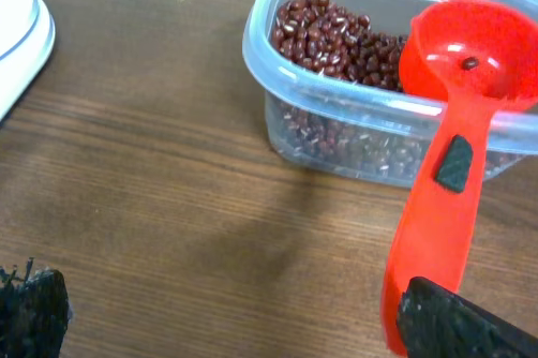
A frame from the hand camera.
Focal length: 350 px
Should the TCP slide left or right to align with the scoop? right
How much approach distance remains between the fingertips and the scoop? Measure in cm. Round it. 11 centimeters
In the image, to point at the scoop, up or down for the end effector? up
